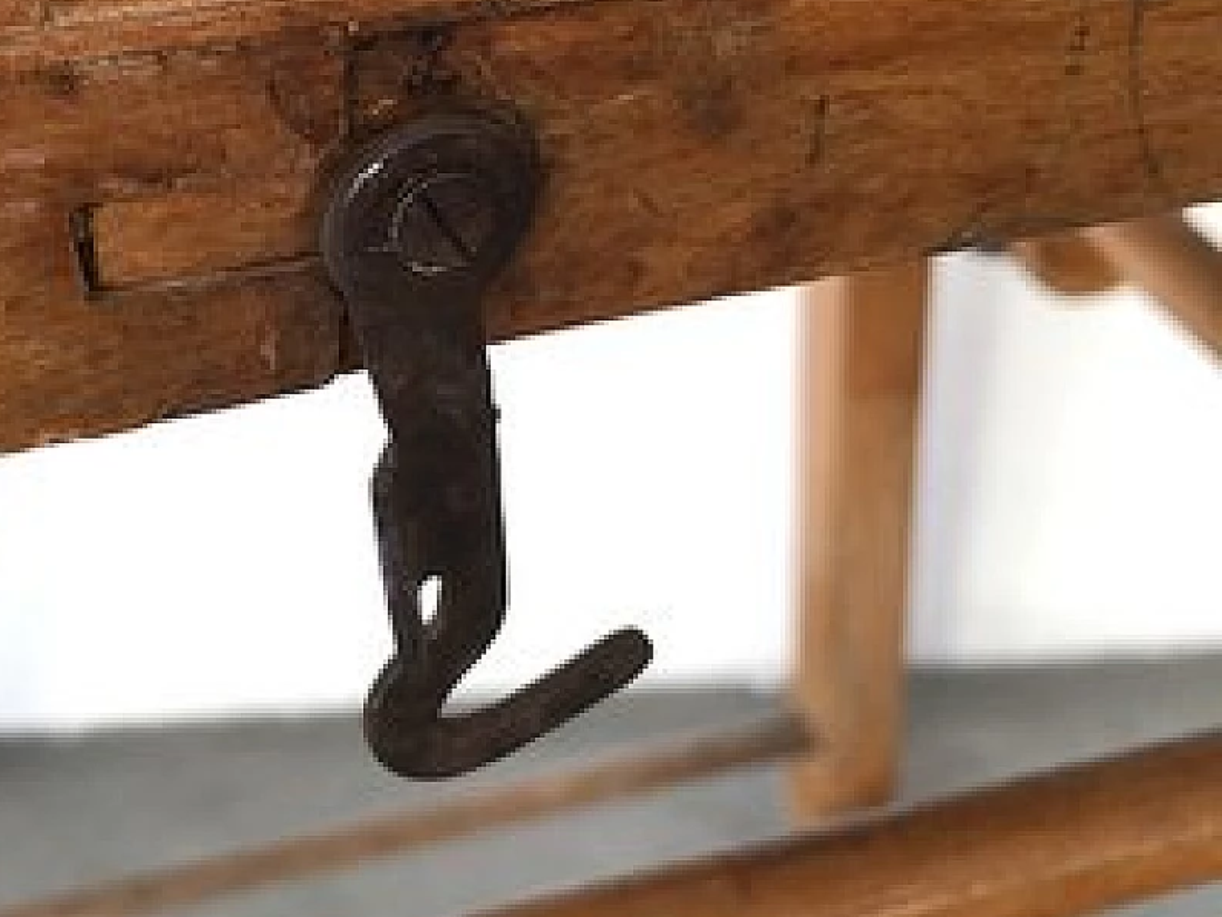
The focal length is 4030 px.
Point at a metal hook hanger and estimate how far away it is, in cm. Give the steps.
Location: (445, 437)
Edges: (422, 112), (474, 767)
Size in the image = √((474 - 422)² + (767 - 112)²) = 657 px
Physical size ≈ 6.7 cm
Distance from the camera = focal length × physical size / size in the image = 4030 × 6.7 / 657 = 41.1 cm
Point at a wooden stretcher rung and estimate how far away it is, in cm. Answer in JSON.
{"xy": [385, 836], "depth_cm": 76.2}
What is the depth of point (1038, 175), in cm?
43.0
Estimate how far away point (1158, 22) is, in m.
0.43
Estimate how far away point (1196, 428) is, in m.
0.93
